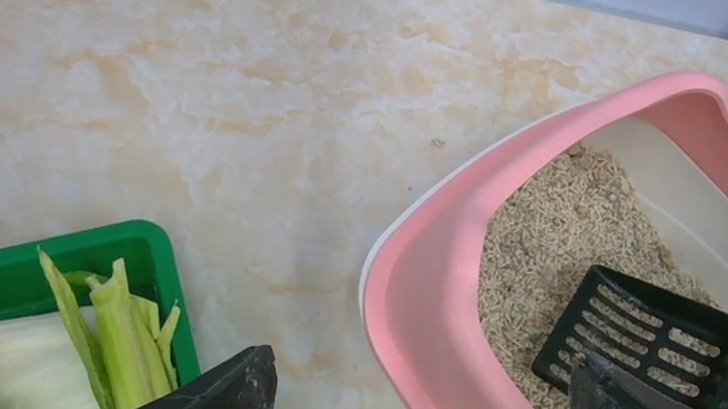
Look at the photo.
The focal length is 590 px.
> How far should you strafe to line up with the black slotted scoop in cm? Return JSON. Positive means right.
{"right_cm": 16.5}
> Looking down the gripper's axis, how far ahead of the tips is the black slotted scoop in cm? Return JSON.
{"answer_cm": 15.7}
